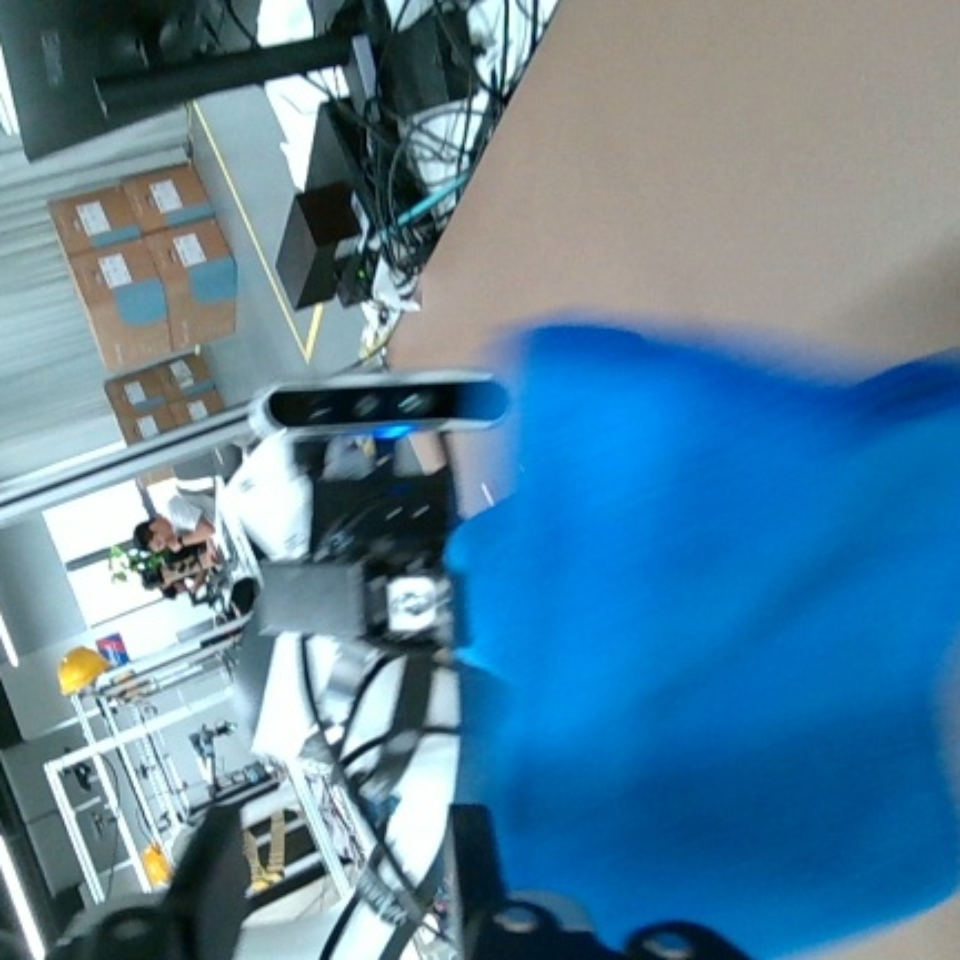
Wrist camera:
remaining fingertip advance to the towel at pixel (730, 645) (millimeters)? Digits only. 50
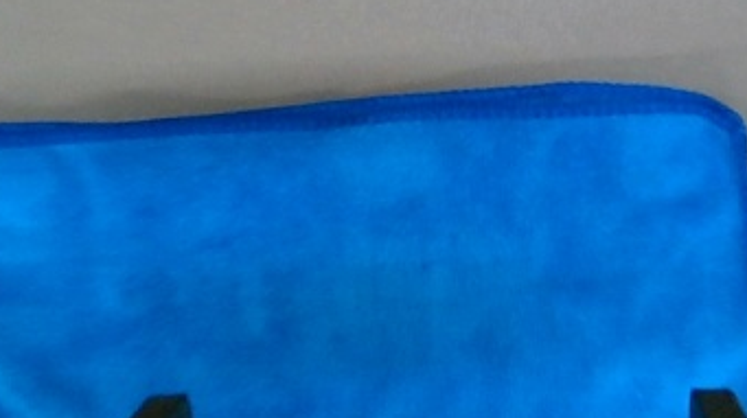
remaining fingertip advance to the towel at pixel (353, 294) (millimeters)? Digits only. 146
